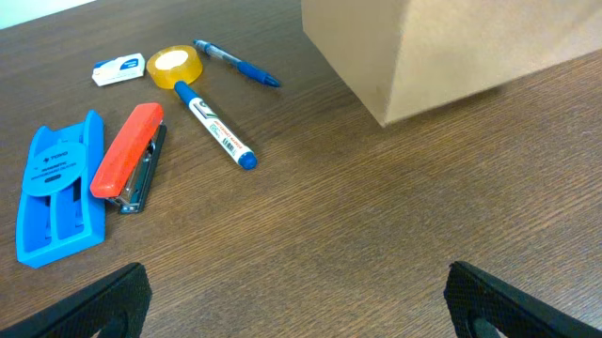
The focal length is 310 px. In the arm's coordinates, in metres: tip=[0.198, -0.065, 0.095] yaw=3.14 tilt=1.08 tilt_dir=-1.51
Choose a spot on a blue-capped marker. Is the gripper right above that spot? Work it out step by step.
Blue-capped marker: pixel (241, 153)
Where the gripper would land: (319, 329)
Offset right in the picture ≈ -0.059 m
Offset up in the picture ≈ 0.127 m
Picture right, in the arm's axes = (cos(yaw), sin(yaw)) = (cos(3.14), sin(3.14)) = (-1.000, 0.002)
Picture up, in the arm's axes = (-sin(yaw), cos(yaw)) = (-0.002, -1.000)
Move = offset right × picture right + offset up × picture up = -0.059 × (-1.000, 0.002) + 0.127 × (-0.002, -1.000) = (0.059, -0.127) m
New position = tip + move = (0.198, -0.065) + (0.059, -0.127) = (0.257, -0.192) m
Length of the move = √(0.059² + (-0.127)²) = 0.140 m
Lined up (within 0.02 m)? 0.140 ≥ 0.02, so no
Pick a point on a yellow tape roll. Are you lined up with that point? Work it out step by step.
Yellow tape roll: pixel (174, 65)
Where the gripper would land: (319, 329)
Offset right in the picture ≈ -0.144 m
Offset up in the picture ≈ 0.248 m
Picture right, in the arm's axes = (cos(yaw), sin(yaw)) = (cos(3.14), sin(3.14)) = (-1.000, 0.002)
Picture up, in the arm's axes = (-sin(yaw), cos(yaw)) = (-0.002, -1.000)
Move = offset right × picture right + offset up × picture up = -0.144 × (-1.000, 0.002) + 0.248 × (-0.002, -1.000) = (0.144, -0.248) m
New position = tip + move = (0.198, -0.065) + (0.144, -0.248) = (0.342, -0.313) m
Length of the move = √(0.144² + (-0.248)²) = 0.287 m
Lined up (within 0.02 m)? 0.287 ≥ 0.02, so no
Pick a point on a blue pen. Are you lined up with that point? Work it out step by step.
Blue pen: pixel (260, 75)
Where the gripper would land: (319, 329)
Offset right in the picture ≈ -0.053 m
Offset up in the picture ≈ 0.231 m
Picture right, in the arm's axes = (cos(yaw), sin(yaw)) = (cos(3.14), sin(3.14)) = (-1.000, 0.002)
Picture up, in the arm's axes = (-sin(yaw), cos(yaw)) = (-0.002, -1.000)
Move = offset right × picture right + offset up × picture up = -0.053 × (-1.000, 0.002) + 0.231 × (-0.002, -1.000) = (0.053, -0.231) m
New position = tip + move = (0.198, -0.065) + (0.053, -0.231) = (0.251, -0.296) m
Length of the move = √(0.053² + (-0.231)²) = 0.237 m
Lined up (within 0.02 m)? 0.237 ≥ 0.02, so no
